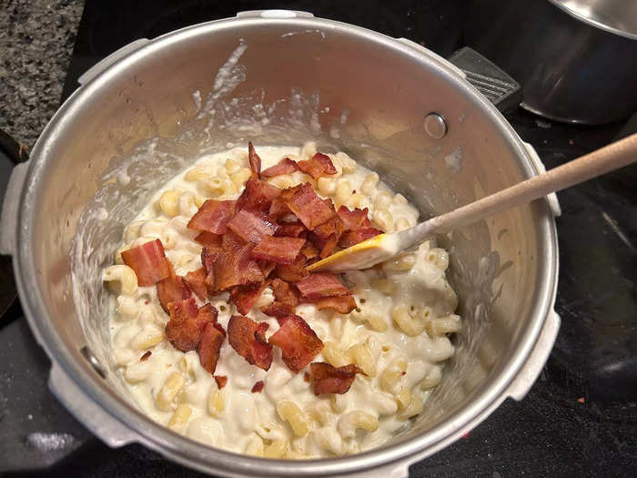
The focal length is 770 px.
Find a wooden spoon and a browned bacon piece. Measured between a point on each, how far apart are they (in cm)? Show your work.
Wooden spoon: pixel (482, 208), depth ≈ 35.4 cm
Browned bacon piece: pixel (250, 340), depth ≈ 38.3 cm
Offset in the image plane ≈ 12.7 cm
Depth offset = 38.3 - 35.4 = 2.9 cm
Distance = √(offset in the image plane² + depth offset²) = √(12.7² + 2.9²) = 13.0 cm
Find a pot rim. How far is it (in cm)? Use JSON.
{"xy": [228, 458], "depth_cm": 29.4}
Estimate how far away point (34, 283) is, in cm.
32.1
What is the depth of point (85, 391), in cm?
30.3
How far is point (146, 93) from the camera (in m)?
0.403
